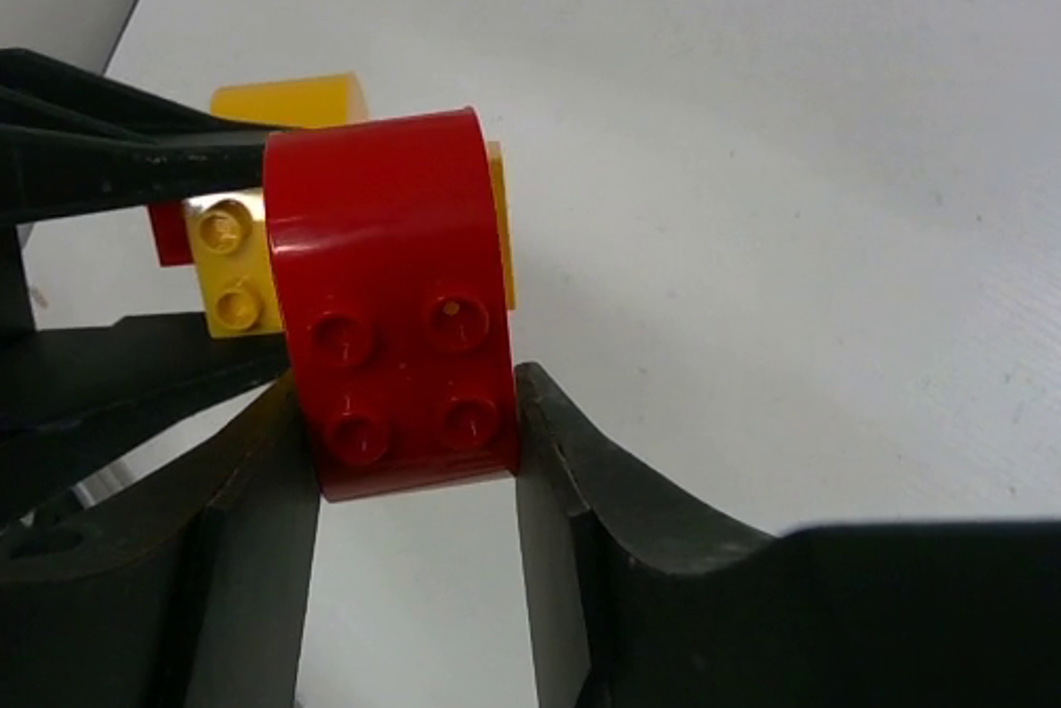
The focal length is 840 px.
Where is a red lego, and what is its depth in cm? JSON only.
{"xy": [384, 213], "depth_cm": 11.3}
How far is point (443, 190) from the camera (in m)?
0.114
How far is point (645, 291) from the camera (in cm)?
37.0
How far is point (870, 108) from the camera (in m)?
0.326
